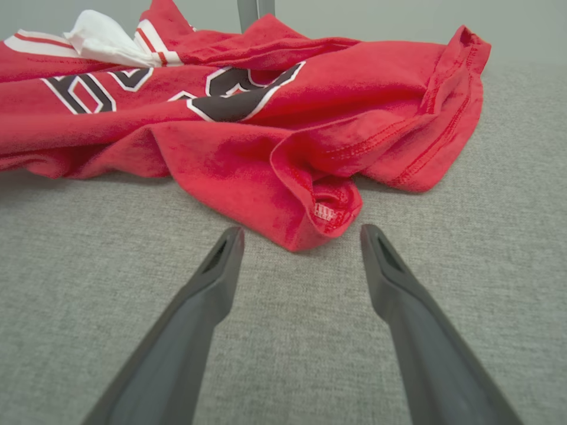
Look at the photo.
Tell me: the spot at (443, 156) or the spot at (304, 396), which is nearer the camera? The spot at (304, 396)
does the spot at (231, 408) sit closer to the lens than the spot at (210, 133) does Yes
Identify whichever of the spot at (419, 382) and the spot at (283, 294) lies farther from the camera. The spot at (283, 294)
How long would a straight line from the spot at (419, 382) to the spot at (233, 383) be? 7.2 centimeters
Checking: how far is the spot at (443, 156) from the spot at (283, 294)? 12.3 centimeters
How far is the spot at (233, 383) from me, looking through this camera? 10.8 centimeters
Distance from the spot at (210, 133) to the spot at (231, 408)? 11.6 centimeters
